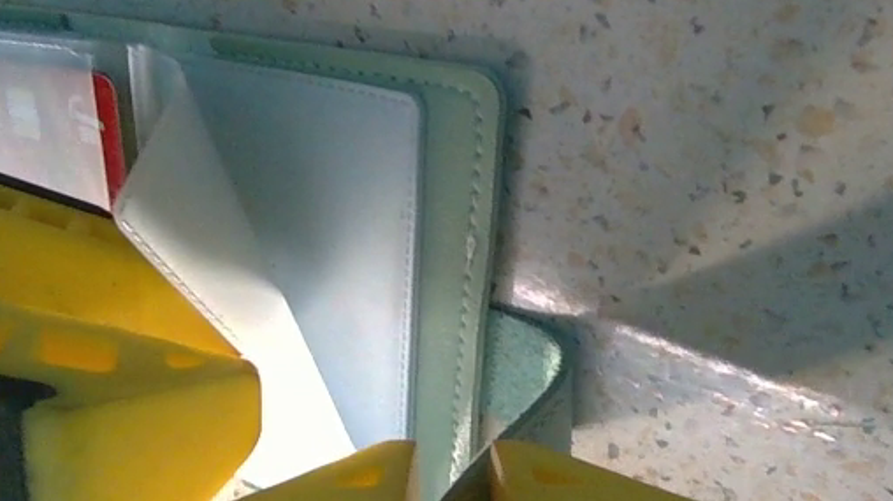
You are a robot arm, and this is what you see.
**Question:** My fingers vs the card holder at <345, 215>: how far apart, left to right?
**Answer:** 1.9 centimeters to the left

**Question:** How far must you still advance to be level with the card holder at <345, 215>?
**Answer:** 4.0 centimeters

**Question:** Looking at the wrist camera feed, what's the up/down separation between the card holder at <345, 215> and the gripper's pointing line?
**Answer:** 2.0 centimeters up

